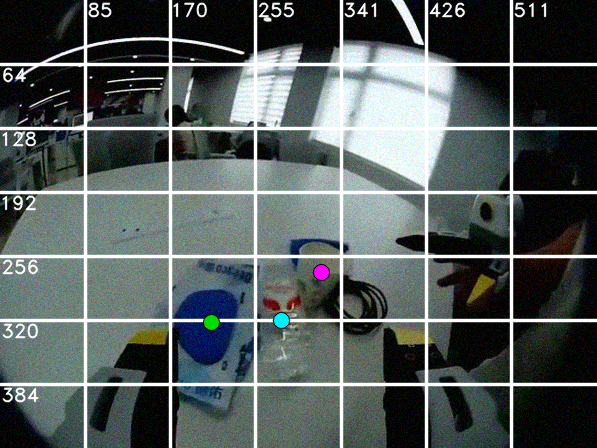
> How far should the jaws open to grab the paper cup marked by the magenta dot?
7.0 centimeters
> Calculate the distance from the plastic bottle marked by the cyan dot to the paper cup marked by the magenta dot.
8.4 centimeters
